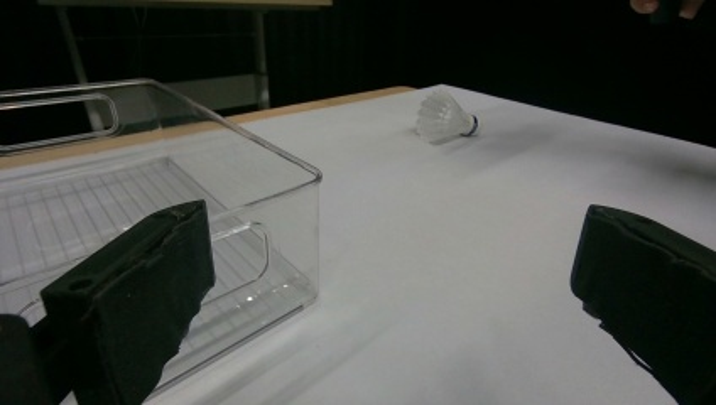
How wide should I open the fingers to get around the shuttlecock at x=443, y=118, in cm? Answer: 6.0
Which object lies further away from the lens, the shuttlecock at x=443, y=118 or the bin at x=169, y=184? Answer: shuttlecock
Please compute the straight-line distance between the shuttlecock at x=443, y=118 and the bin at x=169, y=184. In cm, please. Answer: 30.8
